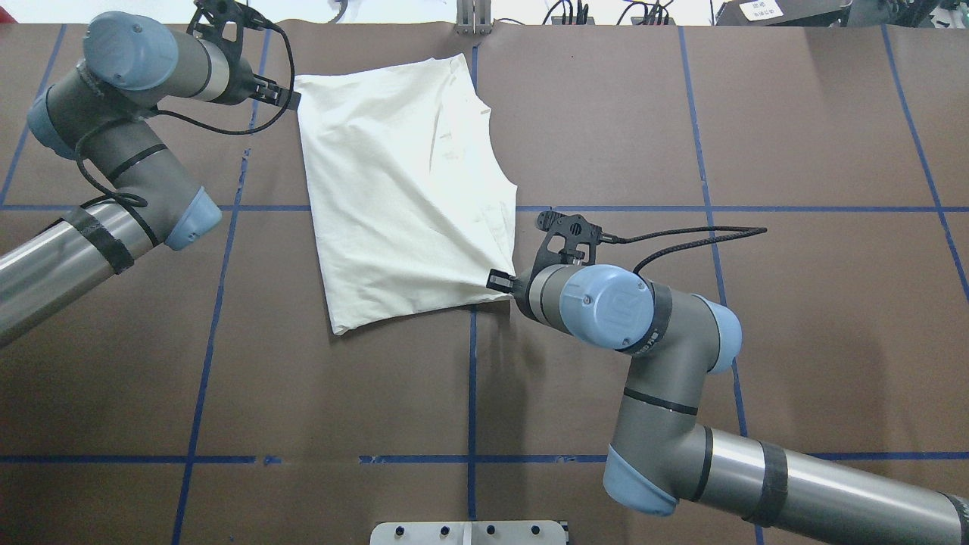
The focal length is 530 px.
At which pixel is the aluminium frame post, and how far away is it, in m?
(472, 17), 0.990 m
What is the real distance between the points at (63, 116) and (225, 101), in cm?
18.4
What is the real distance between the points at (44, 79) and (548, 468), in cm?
113.1
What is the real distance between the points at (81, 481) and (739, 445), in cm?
84.9
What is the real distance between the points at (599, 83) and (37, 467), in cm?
107.4
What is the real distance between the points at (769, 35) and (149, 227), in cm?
111.0
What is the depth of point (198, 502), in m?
0.734
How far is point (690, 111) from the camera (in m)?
0.976
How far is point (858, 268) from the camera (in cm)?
86.3
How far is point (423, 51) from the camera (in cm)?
102.1
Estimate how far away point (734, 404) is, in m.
0.788
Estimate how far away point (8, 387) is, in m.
0.785
